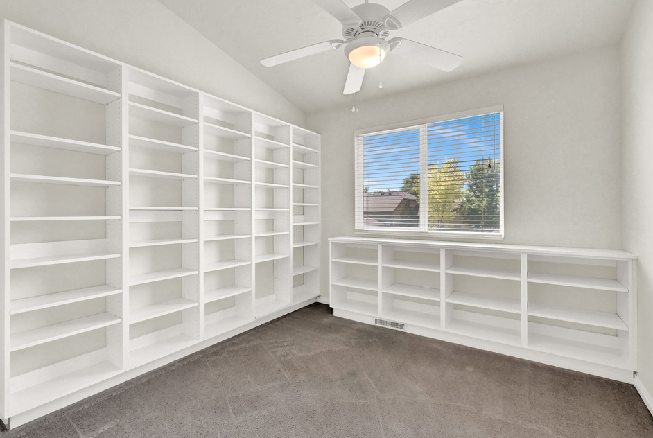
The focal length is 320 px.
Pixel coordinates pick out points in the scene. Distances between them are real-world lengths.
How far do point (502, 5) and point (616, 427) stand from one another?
9.90ft

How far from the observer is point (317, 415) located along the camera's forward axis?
203 centimetres

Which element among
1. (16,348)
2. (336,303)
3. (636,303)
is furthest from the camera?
(336,303)

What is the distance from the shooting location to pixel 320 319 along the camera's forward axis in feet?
12.6

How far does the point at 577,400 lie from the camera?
2.16 metres

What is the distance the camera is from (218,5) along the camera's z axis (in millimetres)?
2934

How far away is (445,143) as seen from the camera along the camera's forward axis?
11.8 feet

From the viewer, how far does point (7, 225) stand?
190 cm

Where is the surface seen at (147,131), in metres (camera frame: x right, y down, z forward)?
(-1.62, -0.79, 2.88)

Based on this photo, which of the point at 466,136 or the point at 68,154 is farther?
the point at 466,136

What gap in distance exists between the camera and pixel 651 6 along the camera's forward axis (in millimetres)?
2061

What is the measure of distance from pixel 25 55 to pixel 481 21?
11.2ft

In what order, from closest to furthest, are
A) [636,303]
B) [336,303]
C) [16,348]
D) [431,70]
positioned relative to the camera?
[16,348]
[636,303]
[431,70]
[336,303]

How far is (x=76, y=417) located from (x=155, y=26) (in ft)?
10.4

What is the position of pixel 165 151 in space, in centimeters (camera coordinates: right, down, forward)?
(-152, -63, 301)

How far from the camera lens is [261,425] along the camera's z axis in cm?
194

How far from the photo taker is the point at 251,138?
345cm

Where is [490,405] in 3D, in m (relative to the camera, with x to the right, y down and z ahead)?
(1.12, 1.27, 2.12)

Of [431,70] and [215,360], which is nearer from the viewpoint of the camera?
[215,360]

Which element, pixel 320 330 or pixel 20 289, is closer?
pixel 20 289

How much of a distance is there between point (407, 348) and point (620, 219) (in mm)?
2189

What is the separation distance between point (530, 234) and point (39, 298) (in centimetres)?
413

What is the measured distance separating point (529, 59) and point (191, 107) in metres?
3.24
